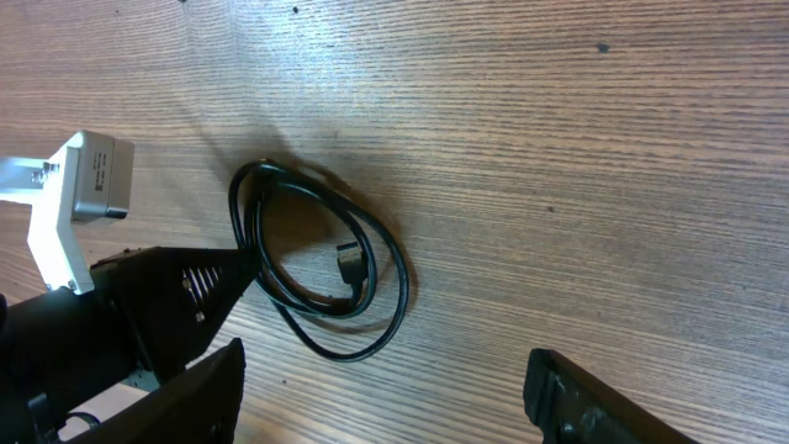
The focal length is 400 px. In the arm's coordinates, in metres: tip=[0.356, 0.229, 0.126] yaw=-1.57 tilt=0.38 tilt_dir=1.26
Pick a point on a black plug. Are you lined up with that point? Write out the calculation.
Black plug: pixel (351, 258)
Where the gripper would land: (481, 213)
Gap right in the image: about -0.075 m
Gap up in the image: about -0.035 m
Image right, in the arm's axes = (cos(yaw), sin(yaw)) = (cos(-1.57), sin(-1.57)) = (0.001, -1.000)
Image up, in the arm's axes = (-sin(yaw), cos(yaw)) = (1.000, 0.001)
Move = gap right * image right + gap up * image up = -0.075 * (0.001, -1.000) + (-0.035) * (1.000, 0.001) = (-0.035, 0.075) m
Goal = tip + move = (0.356, 0.229) + (-0.035, 0.075) = (0.321, 0.304) m
Length of the move = sqrt((-0.035)^2 + 0.075^2) = 0.083 m
Lined up (within 0.02 m)? 0.083 >= 0.02, so no
